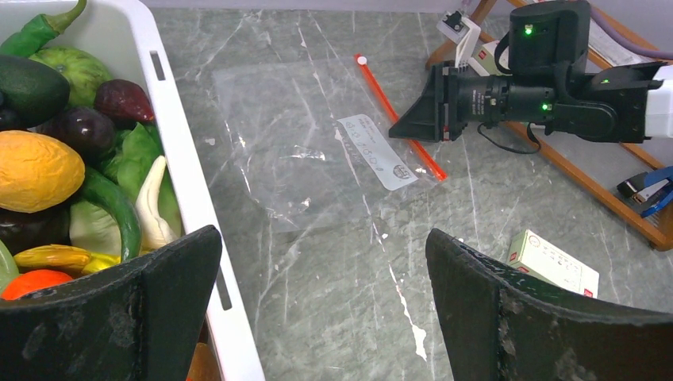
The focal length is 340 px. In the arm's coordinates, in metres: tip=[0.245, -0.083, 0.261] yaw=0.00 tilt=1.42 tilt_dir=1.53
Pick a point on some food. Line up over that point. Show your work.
Food: at (40, 163)
Going straight down, the gripper lands at: (274, 325)
Offset right in the image ~ -0.177 m
Offset up in the image ~ 0.071 m
Image right, in the arm's axes = (cos(yaw), sin(yaw)) = (cos(0.00), sin(0.00)) = (1.000, 0.000)
Image up, in the arm's axes = (-sin(yaw), cos(yaw)) = (0.000, 1.000)
Move = offset right * image right + offset up * image up = -0.177 * (1.000, 0.000) + 0.071 * (0.000, 1.000) = (-0.177, 0.071) m
New position = tip + move = (0.245, -0.083) + (-0.177, 0.071) = (0.068, -0.012) m
Length of the move = sqrt((-0.177)**2 + 0.071**2) = 0.191 m
Lined up before moving (within 0.02 m)? 0.191 >= 0.02, so no
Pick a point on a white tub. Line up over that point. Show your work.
White tub: at (113, 31)
Going straight down, the gripper lands at: (274, 325)
Offset right in the image ~ -0.197 m
Offset up in the image ~ 0.252 m
Image right, in the arm's axes = (cos(yaw), sin(yaw)) = (cos(0.00), sin(0.00)) = (1.000, 0.000)
Image up, in the arm's axes = (-sin(yaw), cos(yaw)) = (0.000, 1.000)
Move = offset right * image right + offset up * image up = -0.197 * (1.000, 0.000) + 0.252 * (0.000, 1.000) = (-0.197, 0.252) m
New position = tip + move = (0.245, -0.083) + (-0.197, 0.252) = (0.048, 0.169) m
Length of the move = sqrt((-0.197)**2 + 0.252**2) = 0.320 m
Lined up before moving (within 0.02 m)? 0.320 >= 0.02, so no
